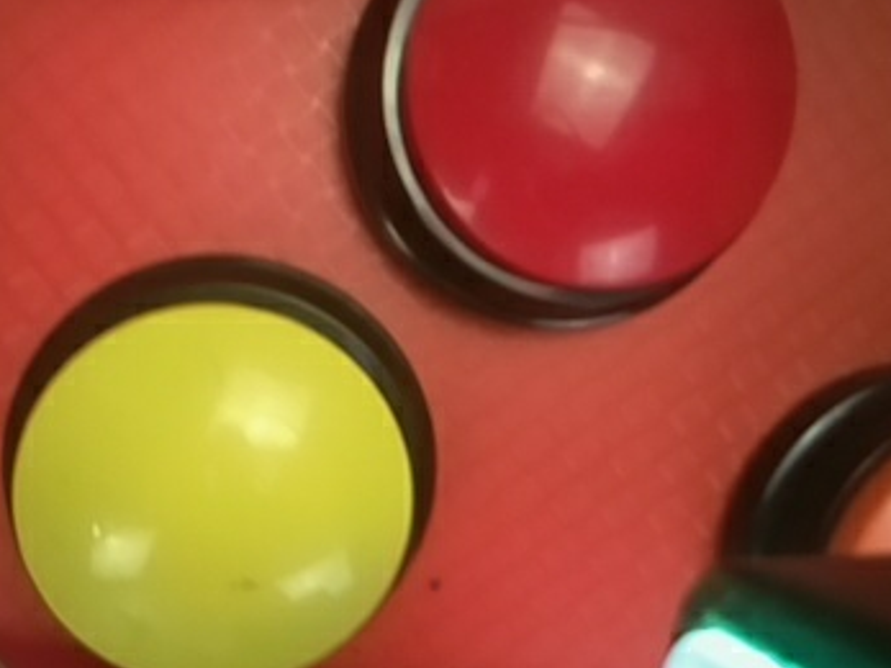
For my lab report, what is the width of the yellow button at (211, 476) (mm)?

67 millimetres

